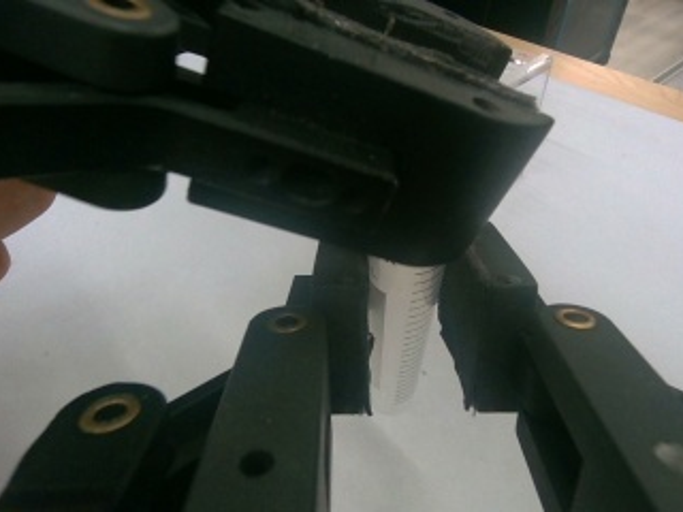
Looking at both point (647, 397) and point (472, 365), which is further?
point (472, 365)

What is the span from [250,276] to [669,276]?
0.206 metres

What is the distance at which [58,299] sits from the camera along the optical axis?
0.743 feet

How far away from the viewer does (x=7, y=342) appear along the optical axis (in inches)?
8.29

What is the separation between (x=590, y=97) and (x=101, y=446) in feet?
1.286

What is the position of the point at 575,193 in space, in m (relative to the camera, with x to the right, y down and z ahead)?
(0.138, -0.037, 0.266)

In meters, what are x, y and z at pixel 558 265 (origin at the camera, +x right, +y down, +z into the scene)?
(0.109, 0.005, 0.226)

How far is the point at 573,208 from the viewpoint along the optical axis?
0.842ft

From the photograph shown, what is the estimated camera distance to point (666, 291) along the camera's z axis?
21.1 centimetres

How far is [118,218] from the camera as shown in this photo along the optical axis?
26.7 centimetres

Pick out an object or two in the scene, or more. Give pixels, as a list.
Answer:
- tube (404, 329)

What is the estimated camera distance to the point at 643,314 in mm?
202

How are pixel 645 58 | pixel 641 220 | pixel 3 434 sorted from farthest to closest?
pixel 645 58
pixel 641 220
pixel 3 434

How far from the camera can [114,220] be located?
0.266 meters

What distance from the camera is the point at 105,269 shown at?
0.785 ft

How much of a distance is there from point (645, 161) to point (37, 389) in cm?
34.9

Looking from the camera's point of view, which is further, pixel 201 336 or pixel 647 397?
pixel 201 336
